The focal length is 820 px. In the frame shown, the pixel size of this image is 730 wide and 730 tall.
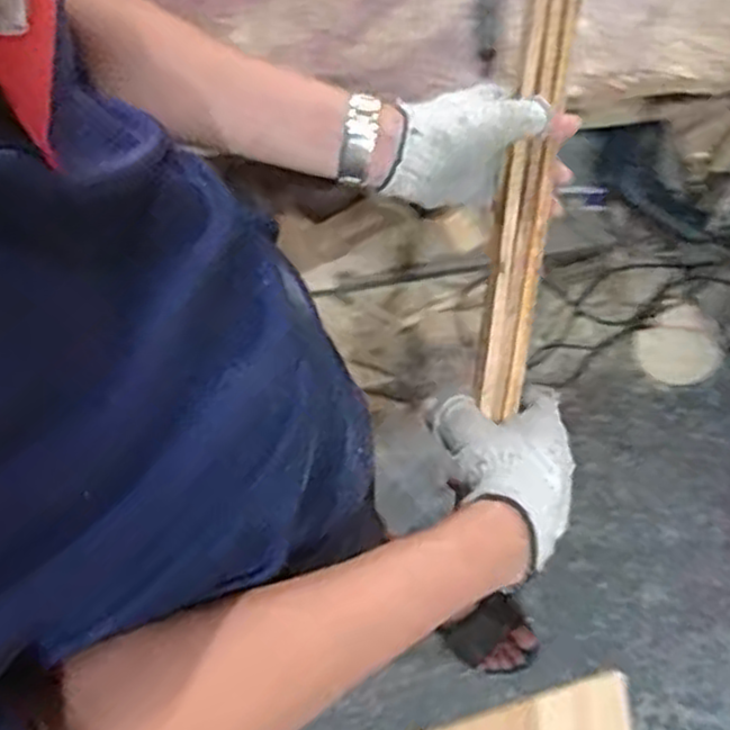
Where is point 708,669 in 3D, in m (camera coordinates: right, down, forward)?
(0.532, 0.467, 1.242)

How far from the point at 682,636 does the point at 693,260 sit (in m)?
0.609

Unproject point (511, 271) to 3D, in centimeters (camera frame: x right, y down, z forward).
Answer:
(10.1, -6.4, 54.9)

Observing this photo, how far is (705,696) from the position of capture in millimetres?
1234

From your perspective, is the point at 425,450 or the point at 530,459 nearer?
the point at 530,459

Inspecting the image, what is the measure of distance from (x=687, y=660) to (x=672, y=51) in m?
0.946

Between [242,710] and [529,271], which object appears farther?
[529,271]

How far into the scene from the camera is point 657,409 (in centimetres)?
135.2

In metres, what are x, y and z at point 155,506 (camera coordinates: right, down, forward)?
(-0.078, 0.054, 0.342)

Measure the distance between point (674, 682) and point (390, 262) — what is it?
780 millimetres

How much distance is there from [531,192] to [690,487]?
932 mm

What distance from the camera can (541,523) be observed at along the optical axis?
0.461m

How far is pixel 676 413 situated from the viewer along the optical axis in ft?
4.423

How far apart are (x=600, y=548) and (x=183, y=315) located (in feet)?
3.647

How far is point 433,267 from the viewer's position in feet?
4.208

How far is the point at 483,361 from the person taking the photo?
54.1 centimetres

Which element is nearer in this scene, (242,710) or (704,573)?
(242,710)

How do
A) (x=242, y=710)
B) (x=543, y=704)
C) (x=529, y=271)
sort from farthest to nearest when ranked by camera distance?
(x=543, y=704) > (x=529, y=271) > (x=242, y=710)

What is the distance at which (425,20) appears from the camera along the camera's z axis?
2.505 ft

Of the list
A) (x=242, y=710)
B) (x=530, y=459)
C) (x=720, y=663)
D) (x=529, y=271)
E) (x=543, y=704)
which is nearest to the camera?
(x=242, y=710)

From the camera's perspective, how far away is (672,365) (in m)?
1.364

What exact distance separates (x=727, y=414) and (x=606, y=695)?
804mm

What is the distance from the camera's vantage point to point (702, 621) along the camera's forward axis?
1.257m
